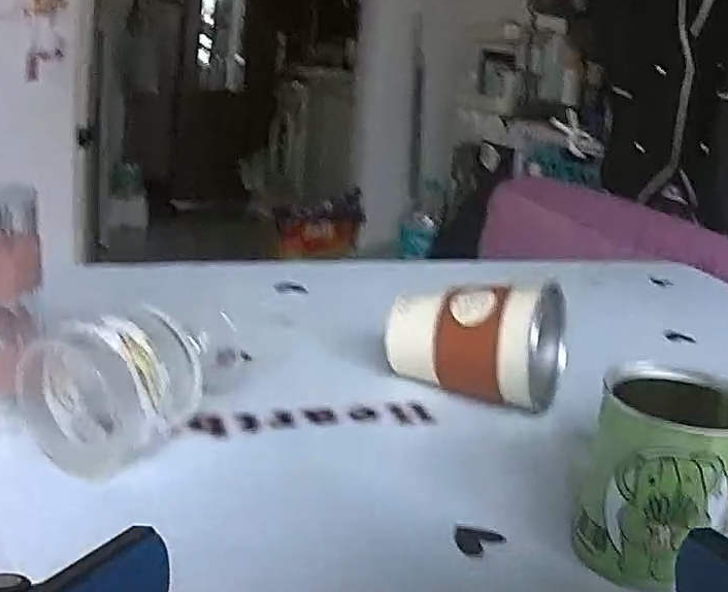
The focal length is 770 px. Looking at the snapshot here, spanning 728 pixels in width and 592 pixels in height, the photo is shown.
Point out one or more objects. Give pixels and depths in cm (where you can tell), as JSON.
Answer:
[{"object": "clear glass", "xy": [109, 390]}, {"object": "white table", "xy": [322, 531], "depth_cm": 34.4}, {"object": "white-and-orange cup", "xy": [481, 346], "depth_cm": 46.3}]

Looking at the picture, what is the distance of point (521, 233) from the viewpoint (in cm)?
134.5

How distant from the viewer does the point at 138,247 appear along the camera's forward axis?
12.091 feet

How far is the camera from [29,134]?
7.818ft

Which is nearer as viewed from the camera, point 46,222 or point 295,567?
point 295,567

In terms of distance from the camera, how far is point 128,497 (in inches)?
14.04

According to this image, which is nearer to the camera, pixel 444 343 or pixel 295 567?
pixel 295 567

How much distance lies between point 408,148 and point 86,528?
8.058ft

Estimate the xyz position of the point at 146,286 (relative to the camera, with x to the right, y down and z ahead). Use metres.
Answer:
(-0.194, -0.010, 0.670)

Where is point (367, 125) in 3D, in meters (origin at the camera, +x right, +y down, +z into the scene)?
(0.008, -0.626, 2.783)

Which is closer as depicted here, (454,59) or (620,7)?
(620,7)

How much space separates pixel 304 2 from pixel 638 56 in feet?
11.97

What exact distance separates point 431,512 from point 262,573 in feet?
0.32

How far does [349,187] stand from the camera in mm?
3047

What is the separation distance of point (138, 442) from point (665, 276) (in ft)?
2.23

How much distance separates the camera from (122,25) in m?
3.99

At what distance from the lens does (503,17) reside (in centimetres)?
259.2

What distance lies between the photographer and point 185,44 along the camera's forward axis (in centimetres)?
432.6
